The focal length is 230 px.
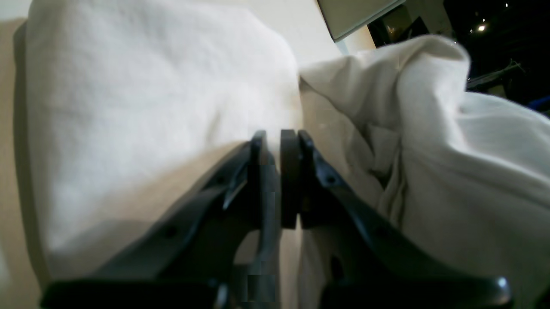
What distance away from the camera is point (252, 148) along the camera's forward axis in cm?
10.5

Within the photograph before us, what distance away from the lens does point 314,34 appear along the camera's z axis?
40.8cm

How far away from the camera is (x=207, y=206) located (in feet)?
0.234

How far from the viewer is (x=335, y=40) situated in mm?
525

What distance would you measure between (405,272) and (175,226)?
0.190 ft

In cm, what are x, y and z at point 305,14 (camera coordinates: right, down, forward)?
(4.5, -24.8, 40.3)

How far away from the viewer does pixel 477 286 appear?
0.040 meters

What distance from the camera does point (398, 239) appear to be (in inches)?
2.37

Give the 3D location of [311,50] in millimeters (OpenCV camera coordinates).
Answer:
(50, -168, 366)

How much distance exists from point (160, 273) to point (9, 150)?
7.7 cm

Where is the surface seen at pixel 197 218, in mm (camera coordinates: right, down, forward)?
(-23, 17, 66)

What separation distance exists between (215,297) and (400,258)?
1.66 inches

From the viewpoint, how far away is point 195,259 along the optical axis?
0.064m

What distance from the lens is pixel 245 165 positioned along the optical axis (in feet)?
0.319

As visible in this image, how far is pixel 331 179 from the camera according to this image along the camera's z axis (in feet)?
0.289
